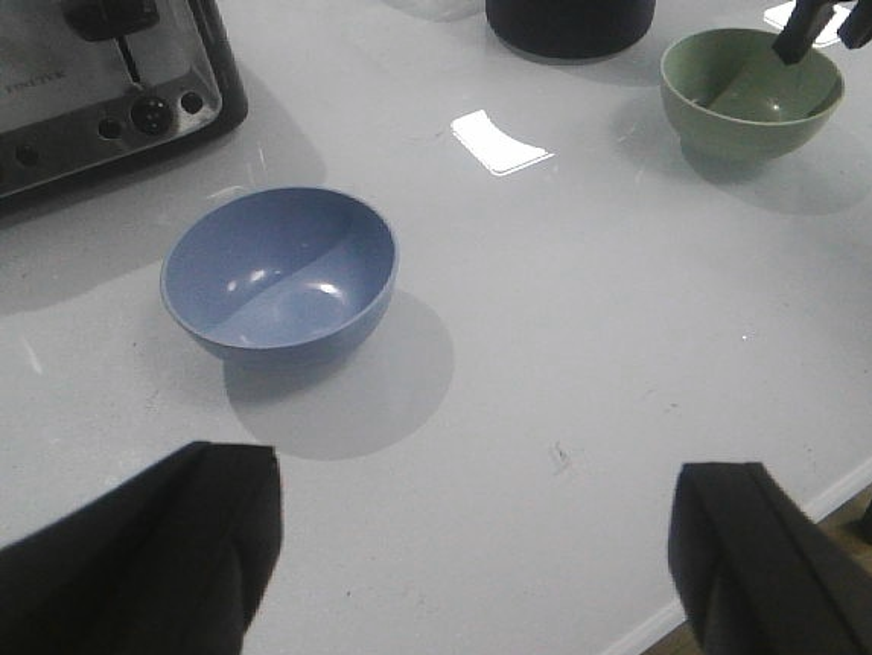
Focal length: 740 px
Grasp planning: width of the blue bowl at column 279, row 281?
About 13.2 cm.
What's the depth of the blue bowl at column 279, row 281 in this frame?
About 49.2 cm from the camera.
